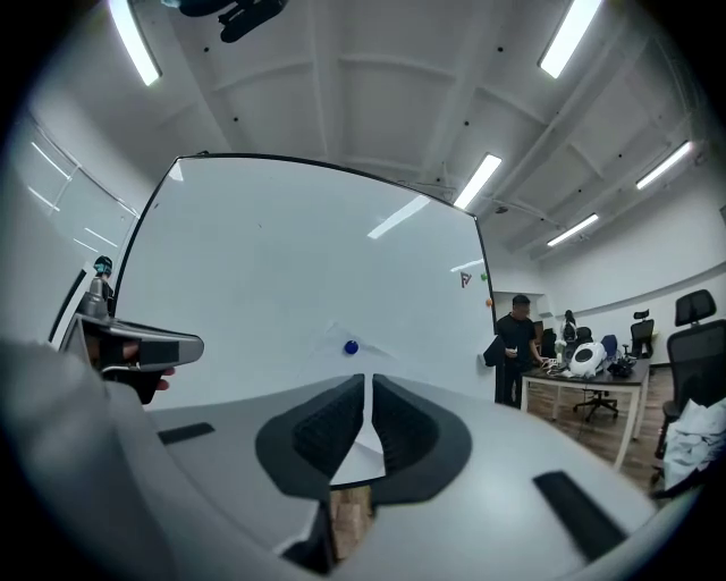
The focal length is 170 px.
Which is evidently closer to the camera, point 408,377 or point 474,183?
point 408,377

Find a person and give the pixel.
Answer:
[516, 346]

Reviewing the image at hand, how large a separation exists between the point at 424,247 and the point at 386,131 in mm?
2626

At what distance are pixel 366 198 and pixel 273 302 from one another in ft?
1.347

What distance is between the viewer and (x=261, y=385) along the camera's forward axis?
0.298 metres

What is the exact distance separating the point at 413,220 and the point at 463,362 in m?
0.490

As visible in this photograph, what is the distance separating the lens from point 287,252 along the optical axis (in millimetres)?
384

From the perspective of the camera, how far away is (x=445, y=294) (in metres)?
0.508

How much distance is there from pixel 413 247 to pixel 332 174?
0.354 m

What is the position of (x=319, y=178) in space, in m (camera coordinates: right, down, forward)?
(-0.141, -0.345, 0.466)

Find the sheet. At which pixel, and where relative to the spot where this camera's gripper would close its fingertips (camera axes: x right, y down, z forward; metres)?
(340, 363), offset (-0.047, 0.112, 0.256)

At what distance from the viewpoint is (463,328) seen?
1.645 ft

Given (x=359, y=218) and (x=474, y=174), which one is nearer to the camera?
(x=359, y=218)

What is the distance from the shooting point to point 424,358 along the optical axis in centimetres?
43.2

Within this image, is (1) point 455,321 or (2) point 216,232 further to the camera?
(1) point 455,321

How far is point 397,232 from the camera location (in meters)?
0.506

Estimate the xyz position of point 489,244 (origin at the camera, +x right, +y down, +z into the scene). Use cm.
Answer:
(335.4, -122.7, 393.7)

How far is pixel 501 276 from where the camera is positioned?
3.806 metres

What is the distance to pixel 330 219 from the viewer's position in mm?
443
